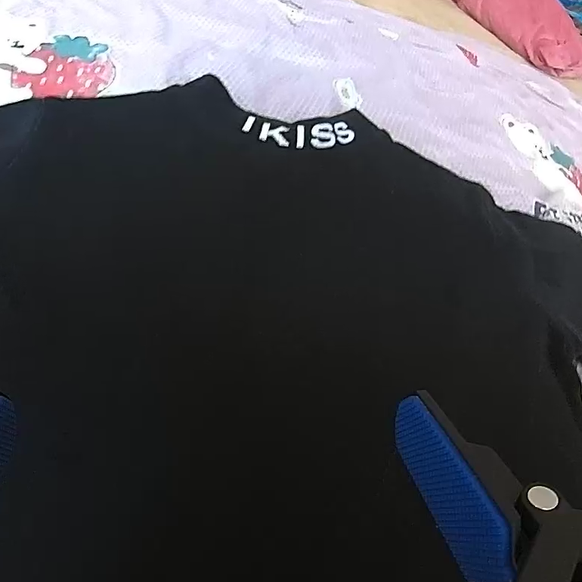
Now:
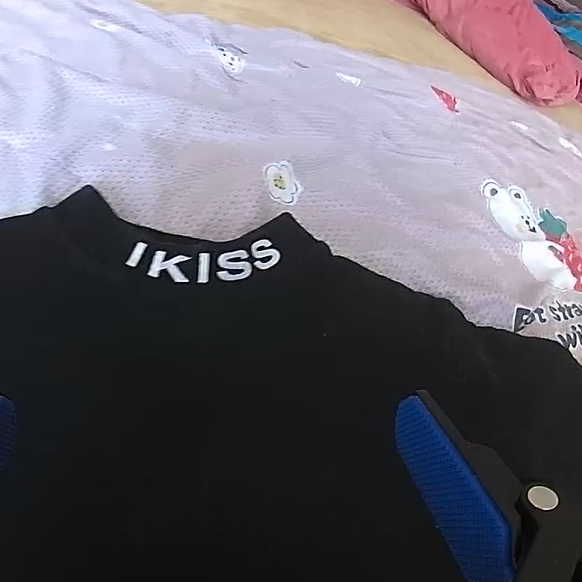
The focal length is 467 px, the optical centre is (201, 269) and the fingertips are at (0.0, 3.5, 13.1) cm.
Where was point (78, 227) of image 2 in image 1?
[204, 100]
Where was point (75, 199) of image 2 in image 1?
[199, 82]
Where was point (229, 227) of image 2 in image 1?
[312, 116]
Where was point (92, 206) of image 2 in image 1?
[213, 87]
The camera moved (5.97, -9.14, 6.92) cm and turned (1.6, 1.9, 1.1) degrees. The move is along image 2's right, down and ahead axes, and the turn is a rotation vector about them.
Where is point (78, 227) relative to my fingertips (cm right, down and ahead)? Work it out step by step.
In image 1: (204, 100)
Lens distortion: too large to triangulate
Depth by eye ~ 26.5 cm
Right of the camera ~ -7.2 cm
Down from the camera ~ -2.4 cm
Offset = (right, down, depth) - fingertips = (-7.2, -2.4, 26.5) - (0.0, 3.5, 13.1) = (-7.2, -5.9, 13.4) cm
If I closed now, would that point be between the fingertips? no
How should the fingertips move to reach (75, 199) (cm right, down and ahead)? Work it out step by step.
In image 1: (199, 82)
Lens distortion: small
Without the rotation = (199, 82) rotated by (-1.6, -1.9, -1.1) degrees = (180, 97)
Shift in x = 180 - 75 = 105 px
Pixels from centre = 180 - 201 = -21 px
Depth = (focal length * move right - pixels from centre * move ahead) / shift = (467 * 5.97 - (-21) * 6.92) / 105 = (2787.99 - (-145.32)) / 105 = 2933.31 / 105 = 27.9 cm
Right of the camera ~ -7.8 cm
Down from the camera ~ -4.4 cm
Offset = (right, down, depth) - fingertips = (-7.8, -4.4, 27.9) - (0.0, 3.5, 13.1) = (-7.8, -7.9, 14.8) cm
If I closed now, would that point be between the fingertips? no
